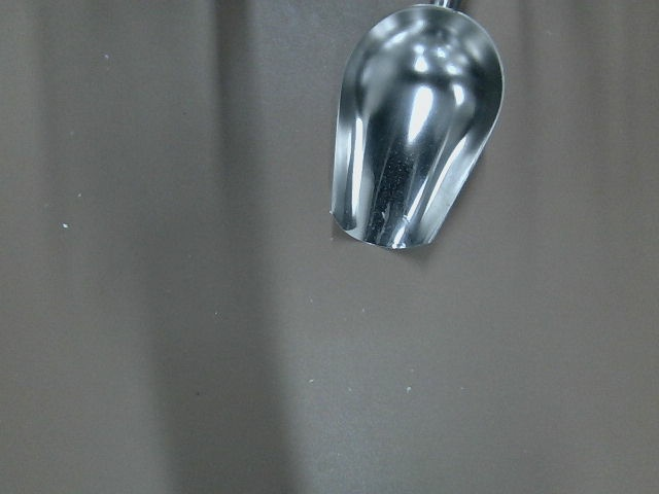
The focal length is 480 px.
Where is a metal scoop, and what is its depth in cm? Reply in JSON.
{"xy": [422, 92], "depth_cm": 29.6}
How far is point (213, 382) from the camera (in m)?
0.330
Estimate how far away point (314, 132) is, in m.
0.323
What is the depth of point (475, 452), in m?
0.330
